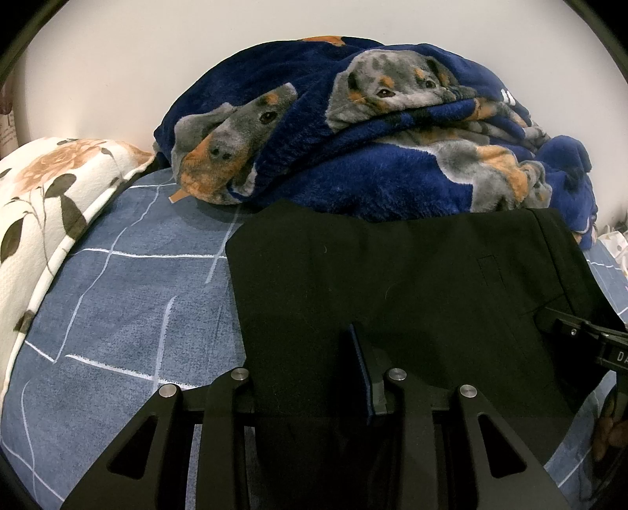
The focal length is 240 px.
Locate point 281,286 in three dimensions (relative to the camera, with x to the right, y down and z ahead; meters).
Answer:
(-0.017, 0.011, 0.126)

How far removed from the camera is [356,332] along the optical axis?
0.349 ft

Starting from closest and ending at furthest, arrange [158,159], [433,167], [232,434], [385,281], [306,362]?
1. [232,434]
2. [306,362]
3. [385,281]
4. [433,167]
5. [158,159]

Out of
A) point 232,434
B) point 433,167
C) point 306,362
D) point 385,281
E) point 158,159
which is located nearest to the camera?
point 232,434

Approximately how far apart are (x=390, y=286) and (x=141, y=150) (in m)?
0.420

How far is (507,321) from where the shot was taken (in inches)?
4.77

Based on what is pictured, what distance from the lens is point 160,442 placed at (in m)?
0.043

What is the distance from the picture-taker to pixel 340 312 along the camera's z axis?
0.126 m

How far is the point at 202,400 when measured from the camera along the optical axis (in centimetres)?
6.8

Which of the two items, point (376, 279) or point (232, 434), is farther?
point (376, 279)

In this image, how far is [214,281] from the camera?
0.163 metres

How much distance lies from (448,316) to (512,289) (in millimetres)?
68

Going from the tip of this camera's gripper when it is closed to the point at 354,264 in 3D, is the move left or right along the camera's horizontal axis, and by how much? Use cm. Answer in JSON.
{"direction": "right", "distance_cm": 2.5}

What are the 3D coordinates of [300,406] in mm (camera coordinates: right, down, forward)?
(-6, 56, 86)

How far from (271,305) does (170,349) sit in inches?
2.80

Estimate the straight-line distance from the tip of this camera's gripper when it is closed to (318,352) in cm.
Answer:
2.4

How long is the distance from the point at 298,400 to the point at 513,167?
262 millimetres

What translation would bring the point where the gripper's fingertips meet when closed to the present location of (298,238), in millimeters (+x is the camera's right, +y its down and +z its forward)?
(-9, -52, 19)

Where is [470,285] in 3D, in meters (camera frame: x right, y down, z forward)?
(0.106, 0.013, 0.141)

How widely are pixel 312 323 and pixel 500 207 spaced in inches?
7.84

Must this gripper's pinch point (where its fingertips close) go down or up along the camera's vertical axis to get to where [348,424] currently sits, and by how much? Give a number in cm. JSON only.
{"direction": "down", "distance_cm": 3.2}

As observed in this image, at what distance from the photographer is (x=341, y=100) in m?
0.146

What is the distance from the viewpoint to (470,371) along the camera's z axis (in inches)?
4.11

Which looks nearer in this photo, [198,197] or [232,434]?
[232,434]

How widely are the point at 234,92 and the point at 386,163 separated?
148mm

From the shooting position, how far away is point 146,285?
0.156m

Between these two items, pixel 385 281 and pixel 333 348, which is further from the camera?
pixel 385 281
